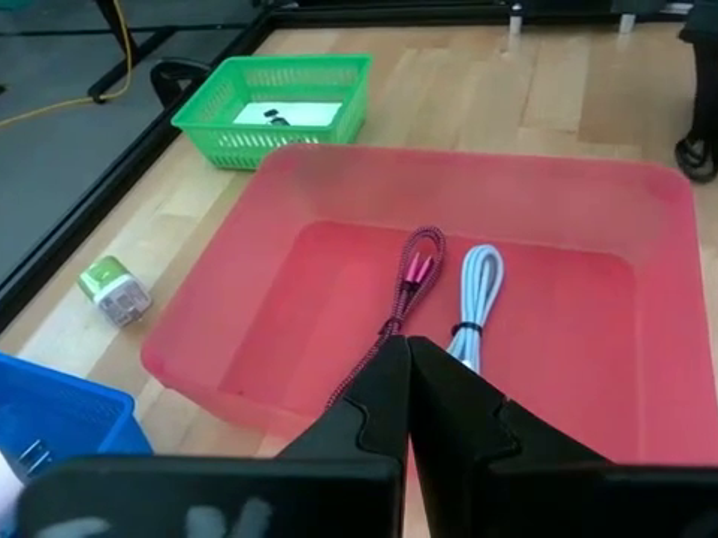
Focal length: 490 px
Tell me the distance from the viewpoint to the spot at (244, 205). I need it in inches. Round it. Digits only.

12

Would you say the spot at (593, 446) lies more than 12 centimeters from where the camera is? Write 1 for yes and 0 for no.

1

